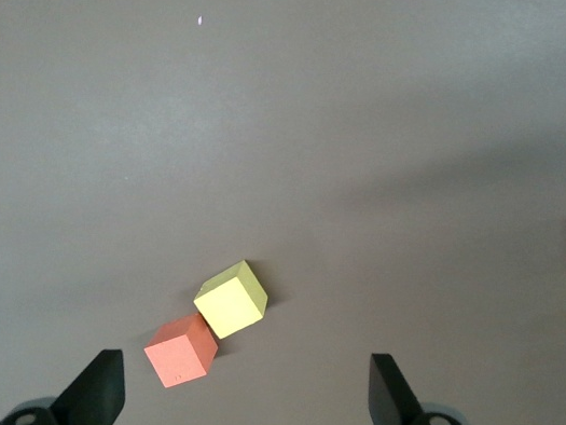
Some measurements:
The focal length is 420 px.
The side of the gripper that the loose orange block at x=181, y=348 is on is the left.
From the fingertips, the distance to the loose yellow block at x=231, y=297 comes to 326 millimetres.
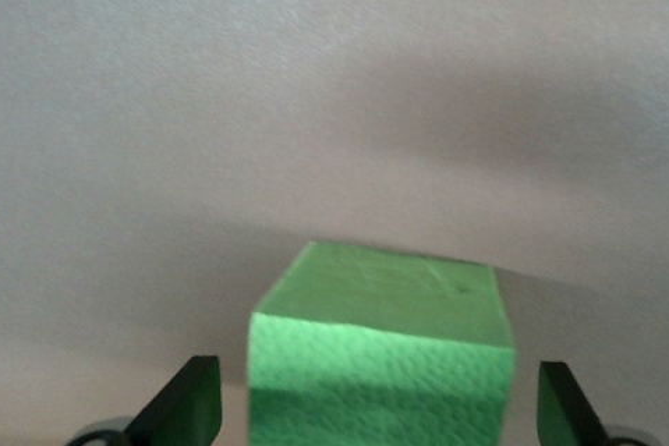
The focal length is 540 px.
From the fingertips, the distance to the green block at x=377, y=388 comes to 42 millimetres.
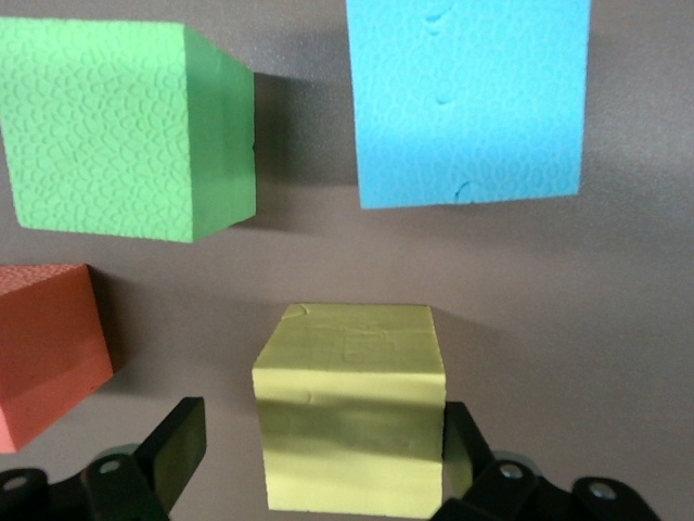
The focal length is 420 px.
From the fingertips, the distance to the orange block at x=43, y=347 comes to 124 millimetres.
